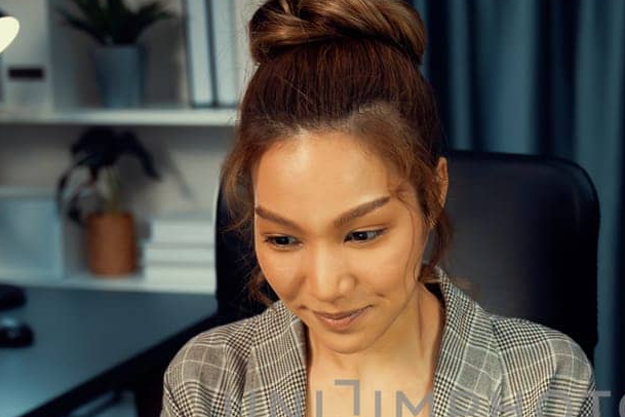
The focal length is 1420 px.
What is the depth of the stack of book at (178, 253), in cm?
293.2
